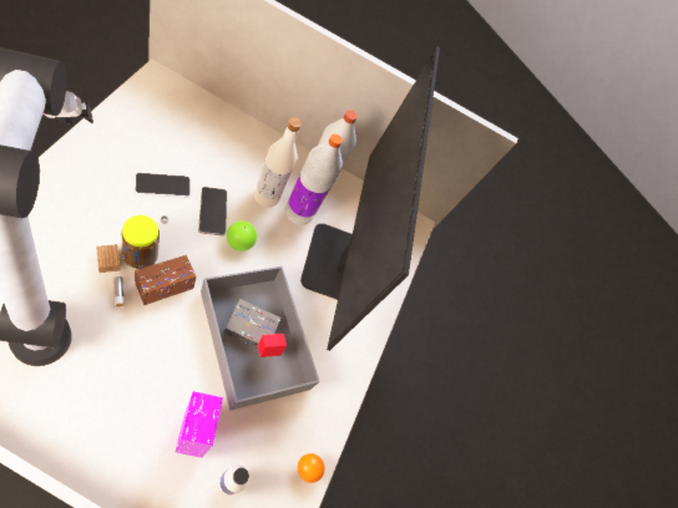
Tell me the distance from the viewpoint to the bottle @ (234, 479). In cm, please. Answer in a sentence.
The range from the camera to the bottle @ (234, 479) is 90.5 centimetres.

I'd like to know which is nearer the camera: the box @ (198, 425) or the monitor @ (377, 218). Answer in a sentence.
Between the box @ (198, 425) and the monitor @ (377, 218), the one more in the foreground is the box.

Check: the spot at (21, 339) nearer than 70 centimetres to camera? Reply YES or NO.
NO

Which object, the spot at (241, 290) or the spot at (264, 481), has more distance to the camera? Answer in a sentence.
Comparing the spot at (264, 481) and the spot at (241, 290), the more distant object is the spot at (241, 290).

